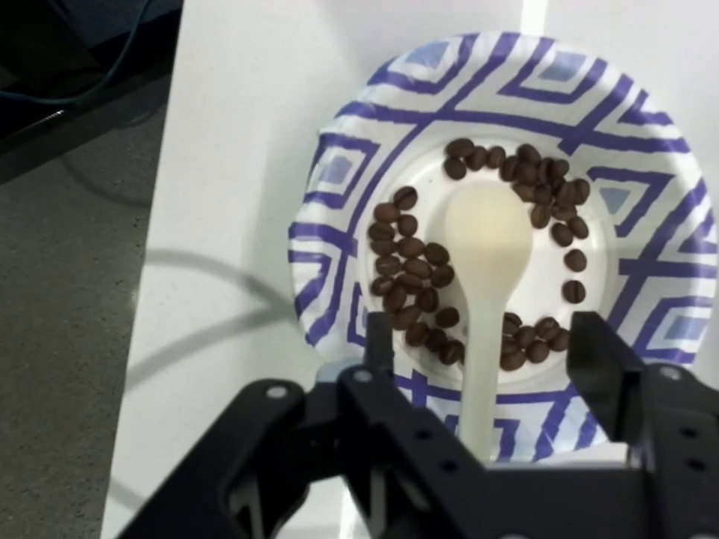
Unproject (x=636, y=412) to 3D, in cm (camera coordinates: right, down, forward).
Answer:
(6.5, 3.3, 12.5)

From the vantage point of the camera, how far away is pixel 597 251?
223 millimetres

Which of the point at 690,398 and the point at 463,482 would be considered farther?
the point at 690,398

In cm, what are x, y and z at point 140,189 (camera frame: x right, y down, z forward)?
(-40.9, -15.0, 105.2)

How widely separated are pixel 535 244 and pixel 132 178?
98.2 centimetres

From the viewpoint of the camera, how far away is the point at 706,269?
0.194m

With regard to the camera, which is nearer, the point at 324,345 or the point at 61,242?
the point at 324,345

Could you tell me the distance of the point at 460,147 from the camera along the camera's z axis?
0.212 metres

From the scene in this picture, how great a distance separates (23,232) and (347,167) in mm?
1049

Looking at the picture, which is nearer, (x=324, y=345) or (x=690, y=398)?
(x=690, y=398)

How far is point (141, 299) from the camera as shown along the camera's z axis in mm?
207

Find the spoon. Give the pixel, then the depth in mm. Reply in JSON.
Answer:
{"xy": [489, 239], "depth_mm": 202}

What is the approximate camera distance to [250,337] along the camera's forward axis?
0.690ft

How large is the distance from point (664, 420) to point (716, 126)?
18.9cm

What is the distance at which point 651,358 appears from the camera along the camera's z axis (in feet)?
0.649

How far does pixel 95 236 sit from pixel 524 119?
100.3cm

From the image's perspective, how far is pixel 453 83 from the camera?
0.616 feet

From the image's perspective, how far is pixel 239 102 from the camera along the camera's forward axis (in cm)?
21.3
